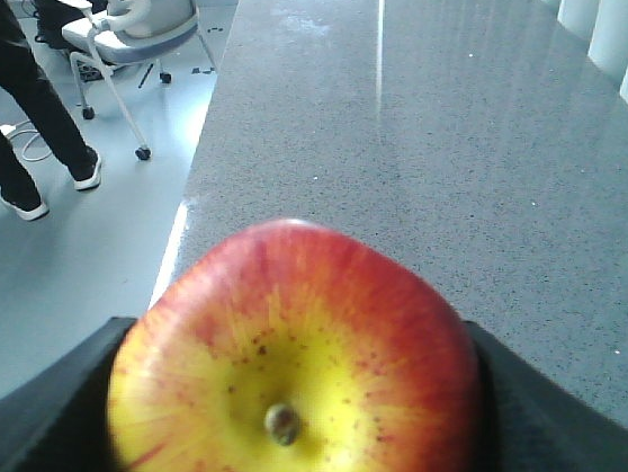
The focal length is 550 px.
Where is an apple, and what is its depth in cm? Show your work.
Pixel: (292, 374)
Edge pixels: (114, 363), (477, 363)
Size in pixels = 477 - 114 = 363 px
True size ~ 6.3 cm
Depth = focal length * true size / size in pixels = 550 * 6.3 / 363 = 9.5 cm
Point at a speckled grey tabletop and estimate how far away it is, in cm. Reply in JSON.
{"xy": [443, 136], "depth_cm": 82.7}
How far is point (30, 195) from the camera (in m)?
2.141
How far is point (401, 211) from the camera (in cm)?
70.4
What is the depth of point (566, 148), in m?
0.779
